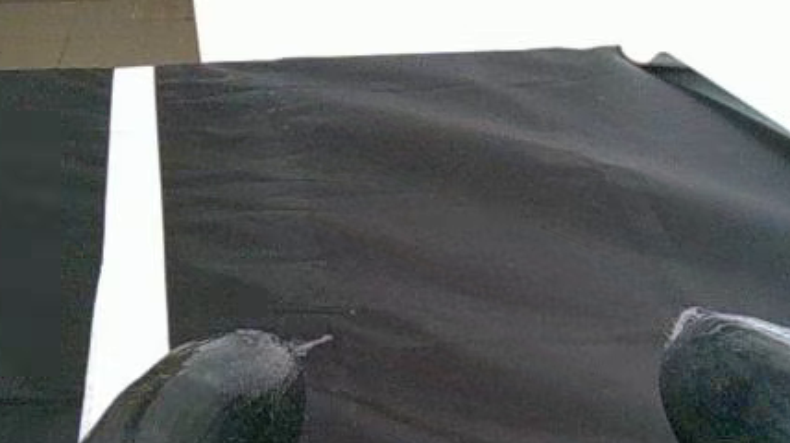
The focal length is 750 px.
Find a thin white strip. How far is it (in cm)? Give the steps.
Location: (128, 244)
Edges: (101, 252), (165, 258)
Size in the image = √((165 − 101)² + (258 − 252)²) = 64 px
True size ≈ 2.7 cm
Depth = focal length × true size ÷ size in the image = 750 × 2.7 ÷ 64 = 31.6 cm
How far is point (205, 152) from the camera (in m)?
0.389
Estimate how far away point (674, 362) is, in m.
0.096
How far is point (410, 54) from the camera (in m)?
0.516
